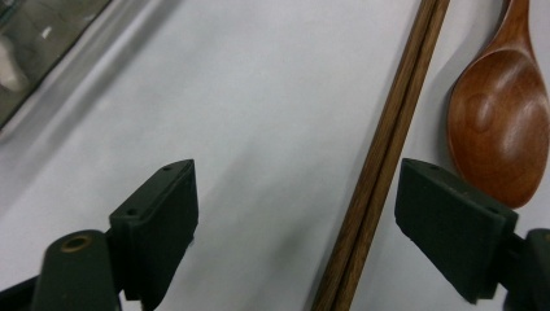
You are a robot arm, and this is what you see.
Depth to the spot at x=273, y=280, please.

13 cm

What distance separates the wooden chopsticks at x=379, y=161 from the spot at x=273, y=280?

7 cm

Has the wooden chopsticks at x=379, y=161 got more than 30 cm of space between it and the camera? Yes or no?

no

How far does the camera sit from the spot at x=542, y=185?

13 cm

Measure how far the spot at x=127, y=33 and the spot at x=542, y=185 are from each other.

20 cm

